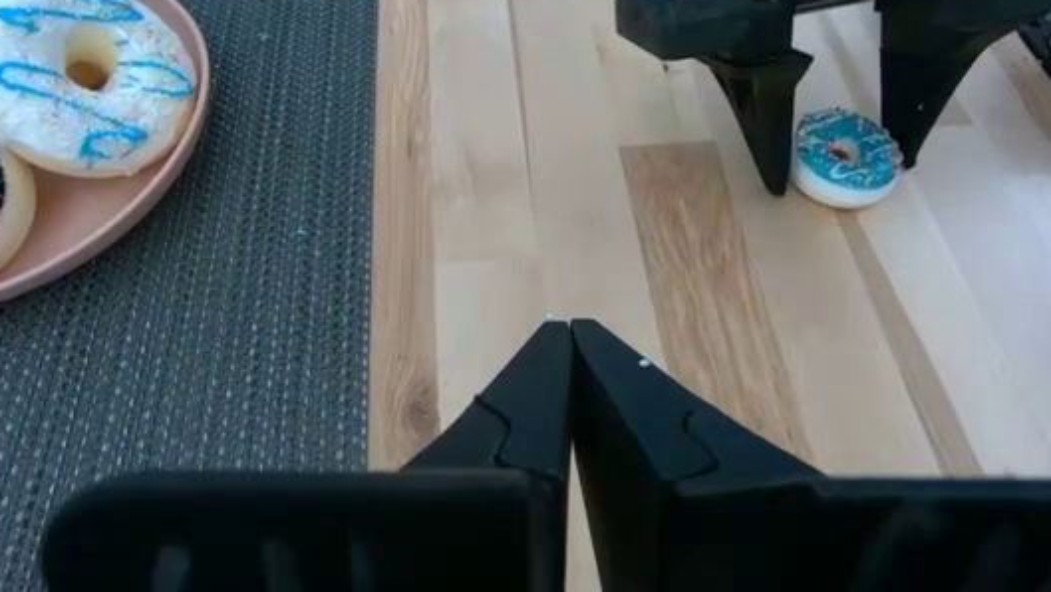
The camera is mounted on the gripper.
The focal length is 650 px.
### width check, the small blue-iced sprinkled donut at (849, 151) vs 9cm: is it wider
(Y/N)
N

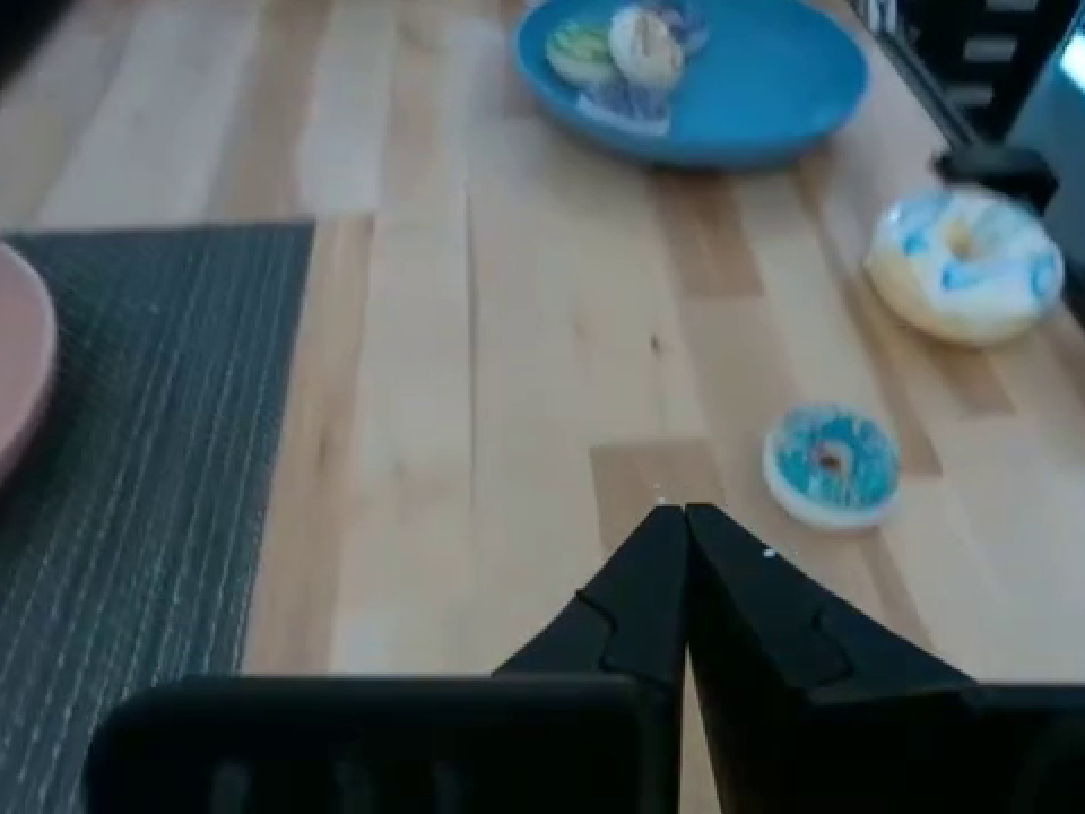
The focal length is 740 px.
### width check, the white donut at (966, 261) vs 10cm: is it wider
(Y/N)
N

